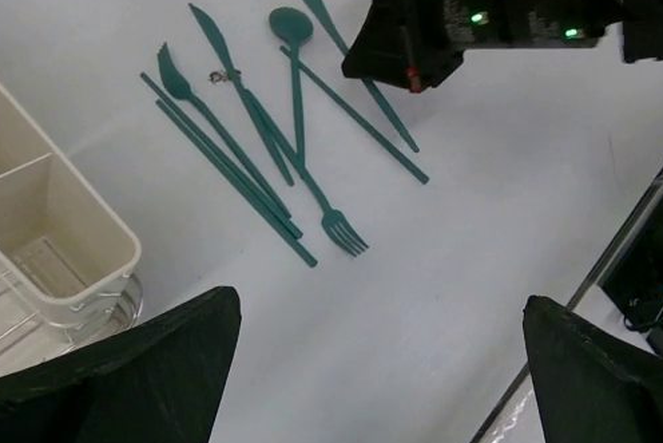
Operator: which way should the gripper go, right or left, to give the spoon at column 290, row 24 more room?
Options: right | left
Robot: right
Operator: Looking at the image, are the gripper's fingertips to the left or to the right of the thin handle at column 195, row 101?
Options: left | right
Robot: right
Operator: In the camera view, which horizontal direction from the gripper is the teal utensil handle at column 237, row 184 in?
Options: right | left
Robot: left
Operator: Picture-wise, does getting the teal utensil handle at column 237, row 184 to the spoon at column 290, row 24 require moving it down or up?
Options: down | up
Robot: up
